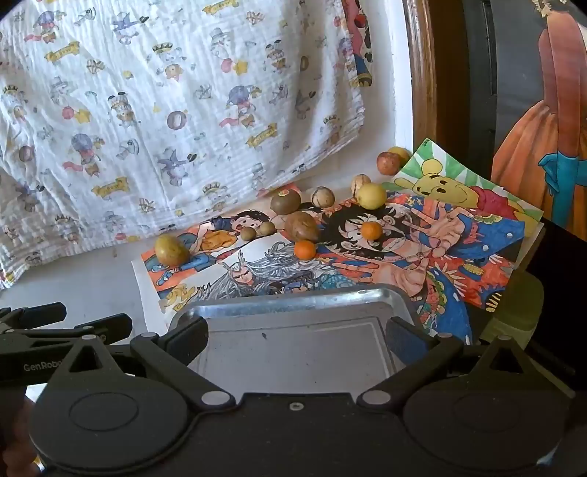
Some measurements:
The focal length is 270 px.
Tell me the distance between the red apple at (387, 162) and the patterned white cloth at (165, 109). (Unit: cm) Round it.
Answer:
53 centimetres
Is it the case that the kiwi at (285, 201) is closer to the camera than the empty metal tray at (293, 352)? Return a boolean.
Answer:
False
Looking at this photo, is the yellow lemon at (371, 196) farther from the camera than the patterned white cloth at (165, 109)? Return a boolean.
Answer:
True
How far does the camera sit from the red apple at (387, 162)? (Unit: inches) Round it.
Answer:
26 inches
